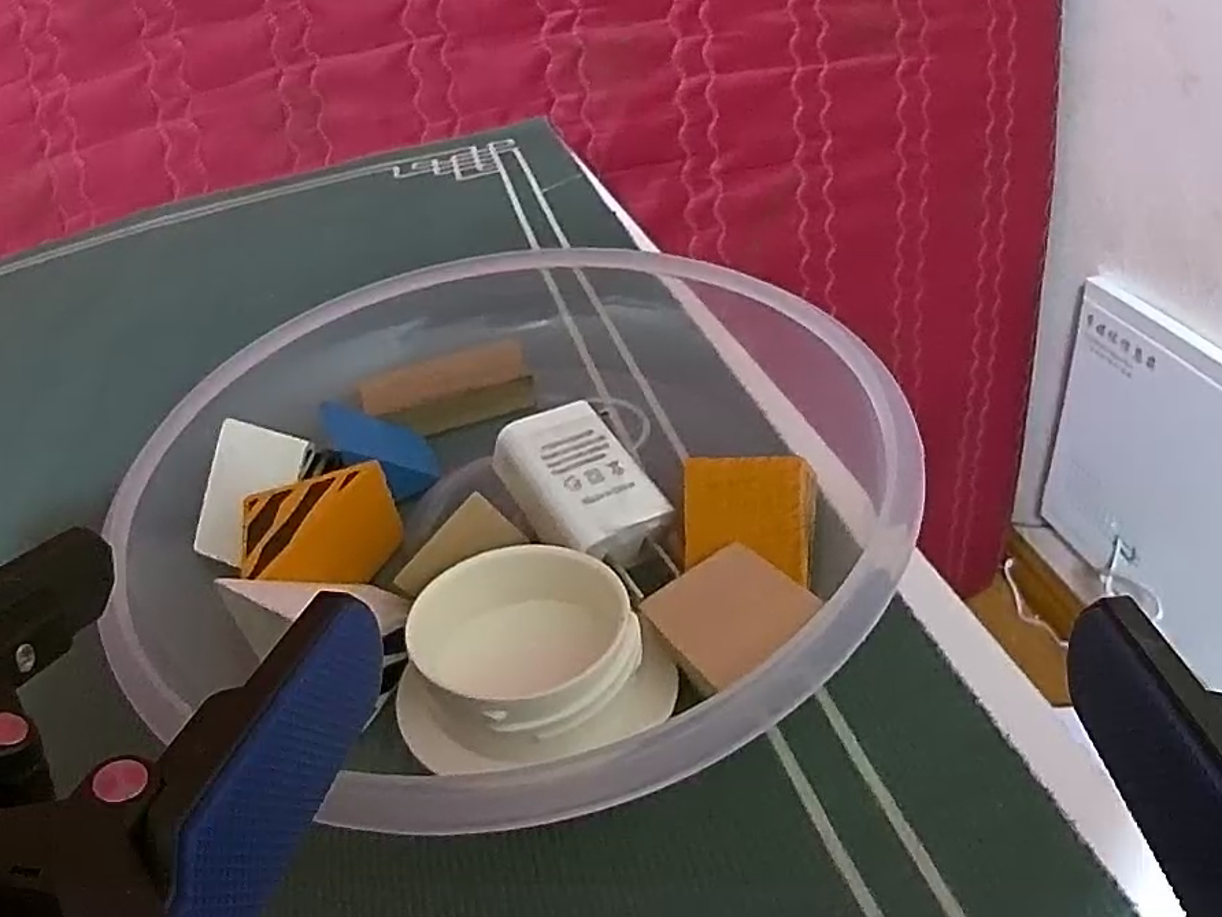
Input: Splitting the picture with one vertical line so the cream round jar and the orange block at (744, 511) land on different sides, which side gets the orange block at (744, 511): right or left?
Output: Right.
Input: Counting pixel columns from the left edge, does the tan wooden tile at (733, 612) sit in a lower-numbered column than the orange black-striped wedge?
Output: No.
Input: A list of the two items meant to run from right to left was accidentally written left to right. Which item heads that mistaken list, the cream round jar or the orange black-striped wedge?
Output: The orange black-striped wedge.
